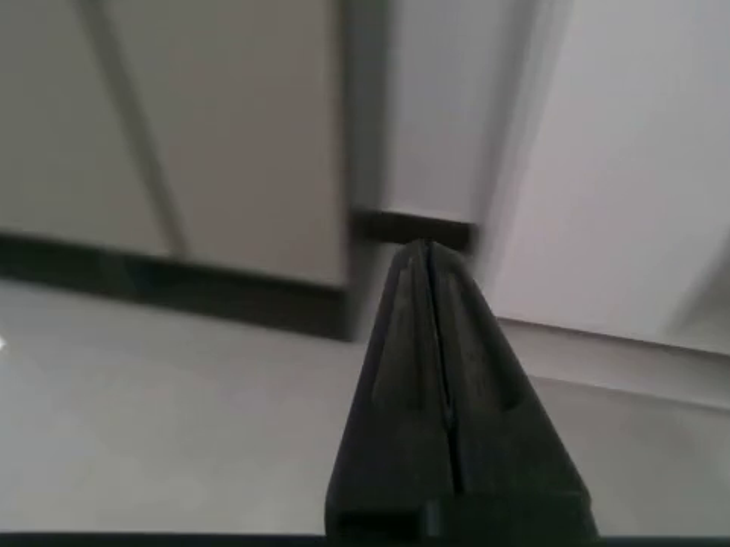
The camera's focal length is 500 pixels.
What distance is point (227, 497) from the camera at, in cm? That's 60.4 centimetres.
Does point (244, 216) lie beyond 31 centimetres of the camera? Write 1 for yes and 0 for no. 1
What distance is there between point (472, 169) and point (148, 263), in cm? Estimated: 52.8 centimetres.
Along the viewing direction, how far away is point (166, 294), in cm? Depth: 78.7 centimetres.
closest to cam between point (23, 382) and point (251, 31)? Point (251, 31) is closer to the camera.
camera to point (472, 169) distance pls
Use cm. Looks like 78.4 centimetres.
